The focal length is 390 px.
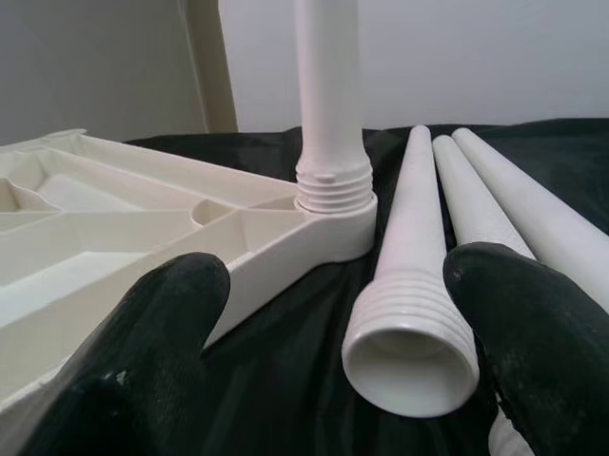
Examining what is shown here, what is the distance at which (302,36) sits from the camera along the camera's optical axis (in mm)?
204

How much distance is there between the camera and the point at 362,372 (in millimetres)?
146

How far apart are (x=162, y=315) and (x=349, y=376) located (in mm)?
96

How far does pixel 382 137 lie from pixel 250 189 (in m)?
0.27

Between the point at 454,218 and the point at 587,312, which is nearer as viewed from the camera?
the point at 587,312

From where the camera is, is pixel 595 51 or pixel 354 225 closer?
pixel 354 225

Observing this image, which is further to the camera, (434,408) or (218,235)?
(218,235)

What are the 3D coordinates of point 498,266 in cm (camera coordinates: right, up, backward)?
(4.1, -0.9, -8.2)

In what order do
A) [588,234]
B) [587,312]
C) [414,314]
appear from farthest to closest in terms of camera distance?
[588,234] → [414,314] → [587,312]

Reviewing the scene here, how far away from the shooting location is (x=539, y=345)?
6.6 cm

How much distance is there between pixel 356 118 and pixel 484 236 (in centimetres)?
9.6

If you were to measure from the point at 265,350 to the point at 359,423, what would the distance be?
6.1cm

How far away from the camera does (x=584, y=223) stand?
0.20 metres

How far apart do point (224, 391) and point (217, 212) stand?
0.15 m

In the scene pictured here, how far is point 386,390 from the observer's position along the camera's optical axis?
0.468 ft

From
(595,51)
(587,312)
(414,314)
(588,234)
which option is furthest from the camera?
(595,51)

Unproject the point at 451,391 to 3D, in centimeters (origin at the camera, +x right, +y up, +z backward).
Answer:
(5.0, -5.8, -13.1)

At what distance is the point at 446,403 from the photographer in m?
0.13

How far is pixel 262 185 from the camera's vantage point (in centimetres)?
29.0

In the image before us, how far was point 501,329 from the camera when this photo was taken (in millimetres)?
75

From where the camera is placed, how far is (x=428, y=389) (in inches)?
5.40

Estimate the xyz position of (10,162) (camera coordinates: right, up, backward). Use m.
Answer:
(-0.334, 0.067, -0.436)
